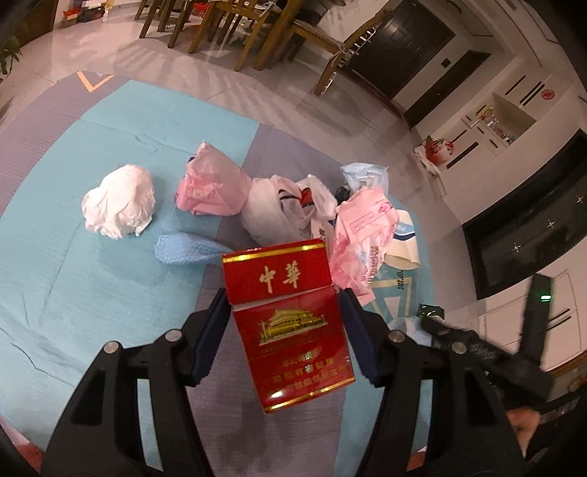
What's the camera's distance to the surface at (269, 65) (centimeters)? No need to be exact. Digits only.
134

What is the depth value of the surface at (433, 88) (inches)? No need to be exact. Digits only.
109

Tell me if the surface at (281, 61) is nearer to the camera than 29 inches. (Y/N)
N

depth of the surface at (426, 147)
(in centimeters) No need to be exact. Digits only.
220

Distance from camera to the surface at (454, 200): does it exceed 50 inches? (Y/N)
Y

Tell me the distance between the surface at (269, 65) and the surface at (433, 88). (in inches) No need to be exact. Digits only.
137

